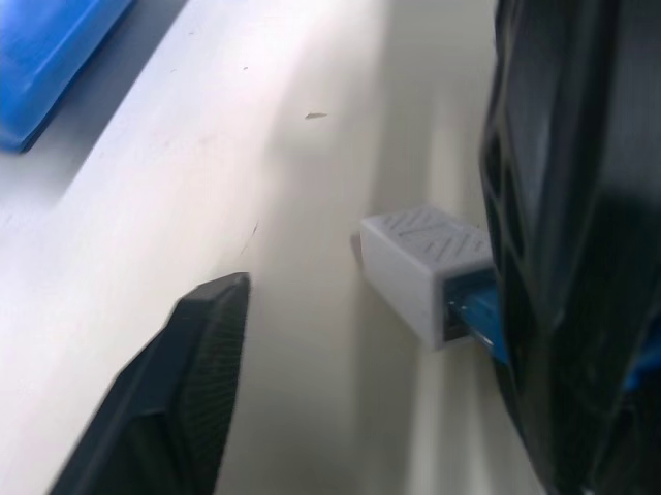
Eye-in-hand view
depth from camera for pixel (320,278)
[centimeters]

10.4 centimeters from the camera.

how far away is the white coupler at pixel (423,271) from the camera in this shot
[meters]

Its depth is about 0.081 meters.

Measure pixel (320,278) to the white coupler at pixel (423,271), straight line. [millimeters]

They're about 31 millimeters apart.

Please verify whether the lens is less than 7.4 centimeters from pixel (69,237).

No.

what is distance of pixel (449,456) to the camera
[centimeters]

I'd estimate 8.4 centimeters.

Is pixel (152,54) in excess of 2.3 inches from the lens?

Yes.

